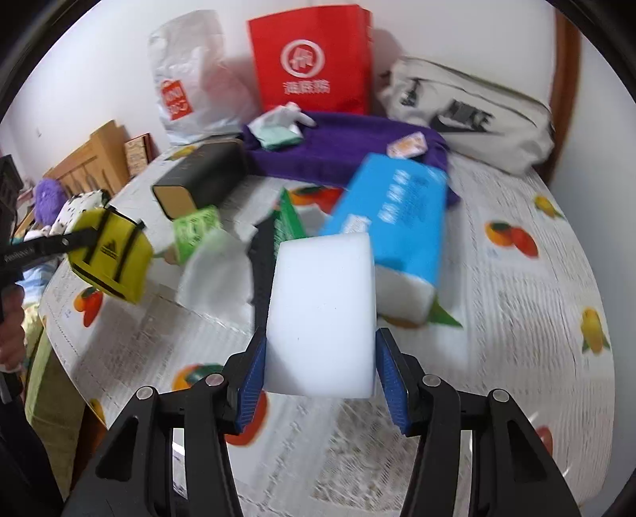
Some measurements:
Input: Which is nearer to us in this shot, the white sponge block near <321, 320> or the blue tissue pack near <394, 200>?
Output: The white sponge block.
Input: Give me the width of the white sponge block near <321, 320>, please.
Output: 4.9cm.
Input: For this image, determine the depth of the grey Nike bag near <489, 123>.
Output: 29.6cm.
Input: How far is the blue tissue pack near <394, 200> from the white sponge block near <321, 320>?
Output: 12.7cm.
